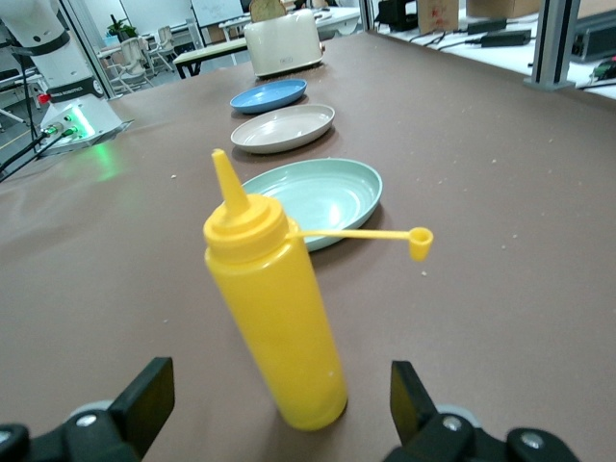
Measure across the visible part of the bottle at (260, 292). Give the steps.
True span ~ 4.5 cm
Edge pixels: (229, 308), (312, 266)
Span in the image = sqrt((312 - 229)**2 + (308 - 266)**2) = 93 px
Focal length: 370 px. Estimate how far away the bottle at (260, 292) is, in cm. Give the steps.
Depth = focal length * true span / span in the image = 370 * 4.5 / 93 = 17.9 cm
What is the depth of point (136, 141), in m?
0.924
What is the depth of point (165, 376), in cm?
14.2
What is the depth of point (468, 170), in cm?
45.8
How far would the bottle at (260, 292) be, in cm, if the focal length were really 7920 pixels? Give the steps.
Depth = focal length * true span / span in the image = 7920 * 4.5 / 93 = 383.2 cm
